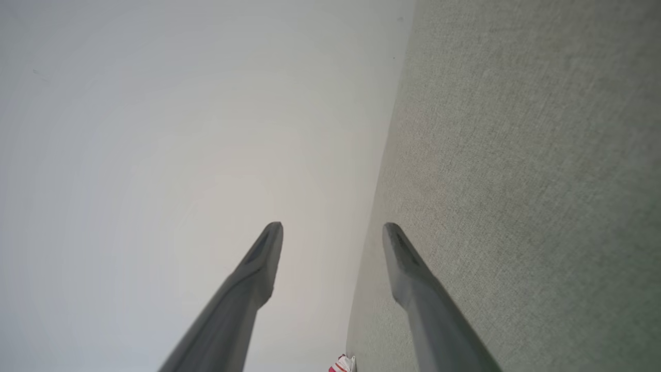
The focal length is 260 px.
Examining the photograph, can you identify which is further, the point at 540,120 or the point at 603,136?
the point at 540,120

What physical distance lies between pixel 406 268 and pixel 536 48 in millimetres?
151

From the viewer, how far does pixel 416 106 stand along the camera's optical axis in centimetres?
29.0

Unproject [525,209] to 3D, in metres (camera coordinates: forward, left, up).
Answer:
(0.143, -0.110, -0.002)

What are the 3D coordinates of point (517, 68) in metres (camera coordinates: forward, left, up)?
(0.150, -0.113, 0.083)

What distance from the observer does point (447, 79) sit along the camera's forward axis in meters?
0.226

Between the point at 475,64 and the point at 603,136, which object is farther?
the point at 475,64

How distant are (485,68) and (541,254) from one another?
13.1 cm

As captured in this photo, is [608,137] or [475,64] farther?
[475,64]

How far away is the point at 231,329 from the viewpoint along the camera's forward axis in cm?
6.7

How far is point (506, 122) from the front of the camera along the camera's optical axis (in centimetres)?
15.8

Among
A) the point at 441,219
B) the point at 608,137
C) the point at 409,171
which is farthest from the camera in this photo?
the point at 409,171

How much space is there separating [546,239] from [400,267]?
3.97 inches

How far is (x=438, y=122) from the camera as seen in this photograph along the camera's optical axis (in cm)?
23.9

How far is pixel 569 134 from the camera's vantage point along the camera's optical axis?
4.75 inches

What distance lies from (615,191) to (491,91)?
10.1cm

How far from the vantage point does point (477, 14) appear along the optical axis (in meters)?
0.189

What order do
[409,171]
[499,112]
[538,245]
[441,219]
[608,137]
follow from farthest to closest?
1. [409,171]
2. [441,219]
3. [499,112]
4. [538,245]
5. [608,137]

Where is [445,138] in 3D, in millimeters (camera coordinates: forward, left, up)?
(223, -100, 60)

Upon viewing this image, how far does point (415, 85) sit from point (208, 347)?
12.49 inches

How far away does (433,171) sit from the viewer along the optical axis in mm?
241

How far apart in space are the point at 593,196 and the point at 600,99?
4.3cm

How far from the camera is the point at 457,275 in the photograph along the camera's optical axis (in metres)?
0.198
